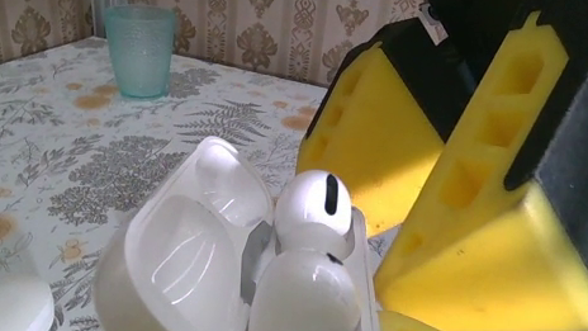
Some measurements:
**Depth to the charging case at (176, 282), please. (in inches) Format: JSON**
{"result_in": 2.5}

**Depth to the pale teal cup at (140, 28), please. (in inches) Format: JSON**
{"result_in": 21.2}

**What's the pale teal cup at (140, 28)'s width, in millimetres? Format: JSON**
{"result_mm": 68}

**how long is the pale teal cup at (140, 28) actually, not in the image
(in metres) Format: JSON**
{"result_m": 0.113}

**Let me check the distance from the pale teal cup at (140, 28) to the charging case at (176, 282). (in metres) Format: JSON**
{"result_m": 0.527}

